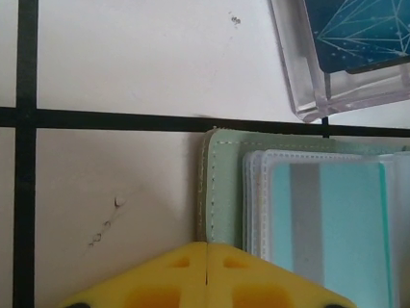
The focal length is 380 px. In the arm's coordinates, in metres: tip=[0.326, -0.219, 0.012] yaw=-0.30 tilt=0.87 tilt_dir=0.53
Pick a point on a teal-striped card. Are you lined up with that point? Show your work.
Teal-striped card: at (328, 227)
Spot straight below the gripper: (194, 258)
Error right in the image ≈ 0.038 m
Error up in the image ≈ 0.006 m
Image right, in the arm's axes = (cos(yaw), sin(yaw)) = (cos(-0.30), sin(-0.30)) = (0.955, -0.296)
Image up, in the arm's axes = (-sin(yaw), cos(yaw)) = (0.296, 0.955)
Move = error right × image right + error up × image up = 0.038 × (0.955, -0.296) + 0.006 × (0.296, 0.955) = (0.038, -0.006) m
Target = tip + move = (0.326, -0.219) + (0.038, -0.006) = (0.364, -0.225) m
Length of the move = √(0.038² + (-0.006)²) = 0.038 m
Lined up (within 0.02 m)? 0.038 ≥ 0.02, so no
